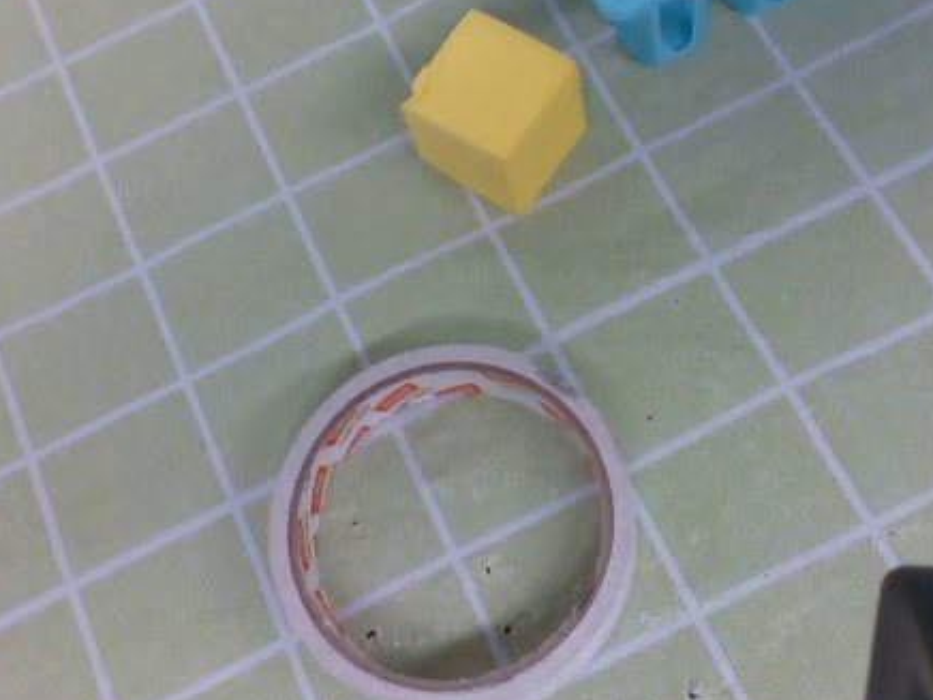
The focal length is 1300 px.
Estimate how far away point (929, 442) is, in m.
0.331
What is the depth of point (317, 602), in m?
0.327
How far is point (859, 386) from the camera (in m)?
0.340
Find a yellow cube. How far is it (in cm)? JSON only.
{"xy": [495, 112], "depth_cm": 34.7}
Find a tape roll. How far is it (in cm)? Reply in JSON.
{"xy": [403, 382], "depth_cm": 34.5}
